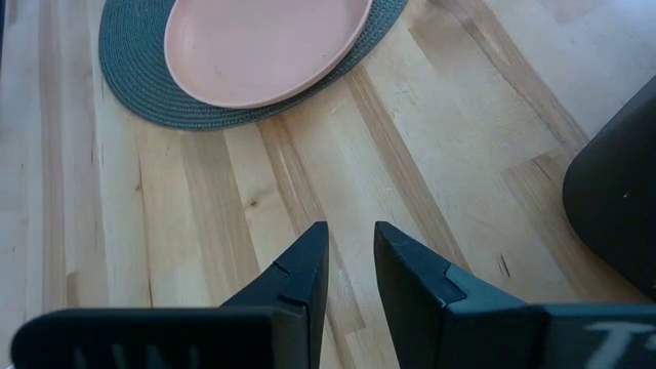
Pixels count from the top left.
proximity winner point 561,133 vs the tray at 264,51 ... Point 561,133.
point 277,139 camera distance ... 26.4 centimeters.
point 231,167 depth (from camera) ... 26.9 centimeters.
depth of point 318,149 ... 25.1 centimeters.
